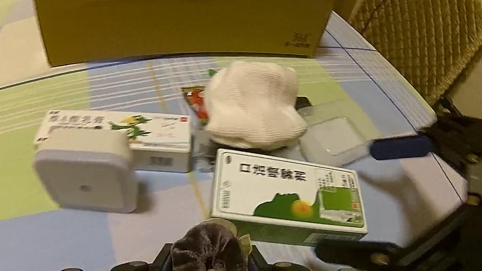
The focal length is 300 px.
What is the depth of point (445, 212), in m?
0.258
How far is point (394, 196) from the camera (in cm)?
26.0
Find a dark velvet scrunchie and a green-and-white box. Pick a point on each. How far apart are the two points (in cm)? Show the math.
Dark velvet scrunchie: at (209, 261), depth ≈ 12.8 cm
Green-and-white box: at (276, 200), depth ≈ 19.9 cm
Gap in the image plane ≈ 4.9 cm
Depth gap = 19.9 - 12.8 = 7.1 cm
Total distance = √(gap in the image plane² + depth gap²) = √(4.9² + 7.1²) = 8.6 cm
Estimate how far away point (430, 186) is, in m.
0.275
